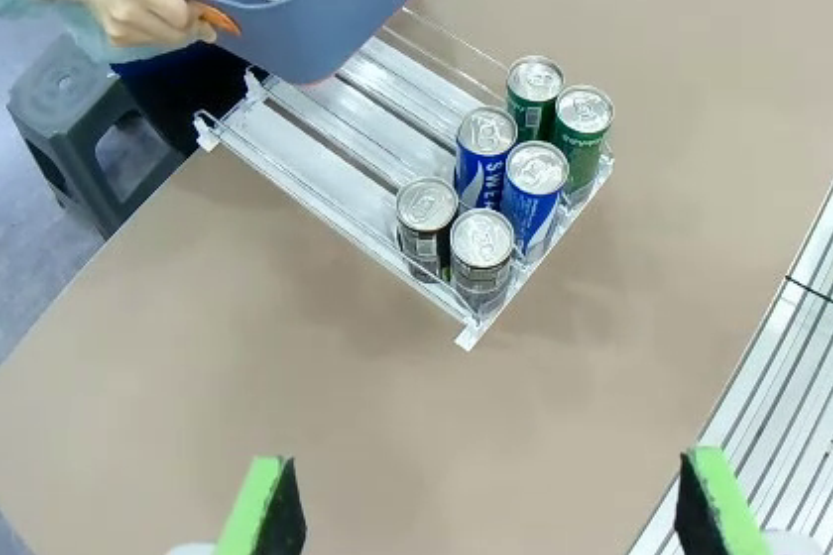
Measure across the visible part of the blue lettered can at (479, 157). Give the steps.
Physical span ~ 4.1 cm
Opposite edges: (457, 156), (505, 159)
Span in pixels = sqrt((505 - 457)**2 + (159 - 156)**2) = 48 px
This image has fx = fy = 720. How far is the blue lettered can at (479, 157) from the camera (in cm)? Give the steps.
Distance = focal length * physical span / span in pixels = 720 * 4.1 / 48 = 61.5 cm
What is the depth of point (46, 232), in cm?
162.1
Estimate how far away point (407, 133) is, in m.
0.754
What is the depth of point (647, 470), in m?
0.620
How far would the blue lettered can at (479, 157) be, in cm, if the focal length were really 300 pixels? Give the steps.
Distance = focal length * physical span / span in pixels = 300 * 4.1 / 48 = 25.6 cm
